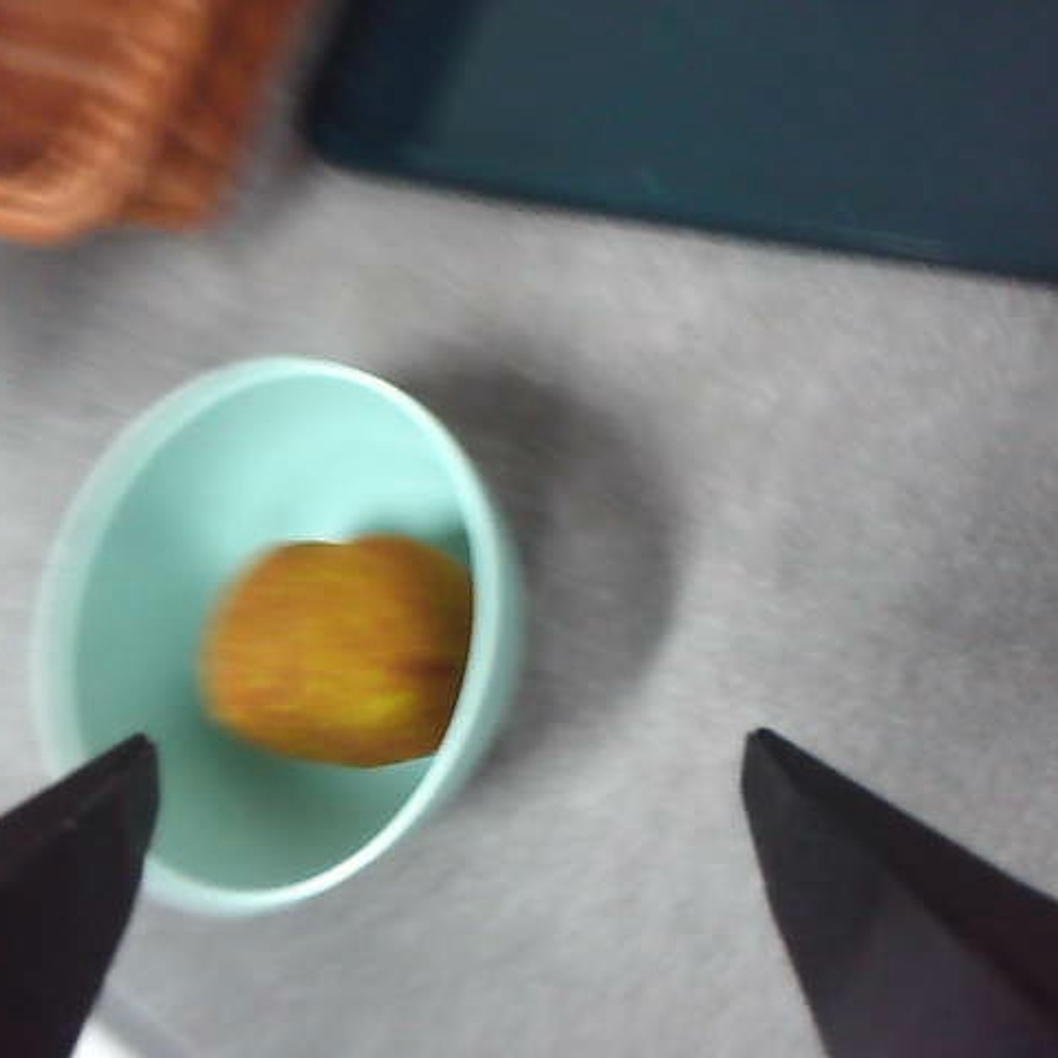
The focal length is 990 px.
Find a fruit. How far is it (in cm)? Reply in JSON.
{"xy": [338, 640], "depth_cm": 22.3}
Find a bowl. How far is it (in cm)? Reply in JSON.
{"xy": [265, 452], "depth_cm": 25.5}
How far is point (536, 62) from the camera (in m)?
0.28
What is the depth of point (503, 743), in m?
0.25
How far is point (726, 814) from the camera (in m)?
0.22
